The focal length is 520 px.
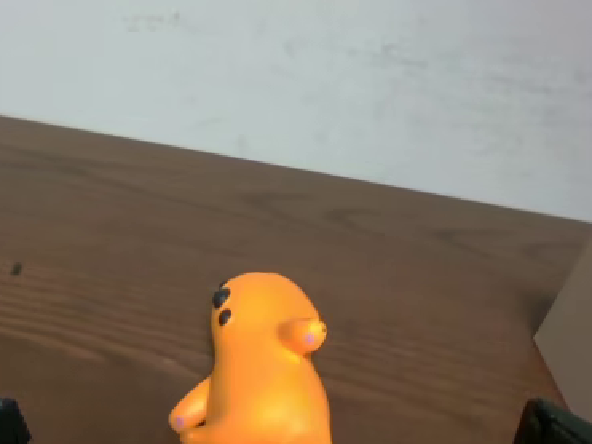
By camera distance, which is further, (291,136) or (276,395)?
(291,136)

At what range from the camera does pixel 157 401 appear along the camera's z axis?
0.290 meters

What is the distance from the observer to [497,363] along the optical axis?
0.382 metres

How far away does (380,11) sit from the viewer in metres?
0.538

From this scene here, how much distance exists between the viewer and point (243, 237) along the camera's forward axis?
0.465 meters

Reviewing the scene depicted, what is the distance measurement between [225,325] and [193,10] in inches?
15.24

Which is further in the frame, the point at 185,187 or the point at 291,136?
the point at 291,136

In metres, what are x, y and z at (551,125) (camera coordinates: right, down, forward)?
(0.277, -0.105, 0.588)

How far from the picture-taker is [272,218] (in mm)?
508

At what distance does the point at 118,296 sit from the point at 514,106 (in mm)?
458

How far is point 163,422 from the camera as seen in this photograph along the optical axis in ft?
0.916

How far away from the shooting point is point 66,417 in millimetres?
268

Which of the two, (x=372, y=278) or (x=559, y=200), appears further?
(x=559, y=200)

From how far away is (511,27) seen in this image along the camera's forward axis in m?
0.542

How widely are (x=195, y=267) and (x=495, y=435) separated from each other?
0.796 ft

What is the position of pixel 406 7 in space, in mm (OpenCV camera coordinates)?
(109, -215, 536)

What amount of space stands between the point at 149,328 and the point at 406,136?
0.379 m

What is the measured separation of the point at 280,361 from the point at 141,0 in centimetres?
44.6

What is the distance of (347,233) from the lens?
507 mm

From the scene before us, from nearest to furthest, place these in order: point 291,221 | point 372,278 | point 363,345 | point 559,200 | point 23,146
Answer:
1. point 363,345
2. point 372,278
3. point 291,221
4. point 23,146
5. point 559,200

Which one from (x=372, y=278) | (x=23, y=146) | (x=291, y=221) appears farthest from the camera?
(x=23, y=146)

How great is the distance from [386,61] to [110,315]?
38.7 cm

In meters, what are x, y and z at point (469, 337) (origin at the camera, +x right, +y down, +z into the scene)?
(0.132, 0.089, 0.403)
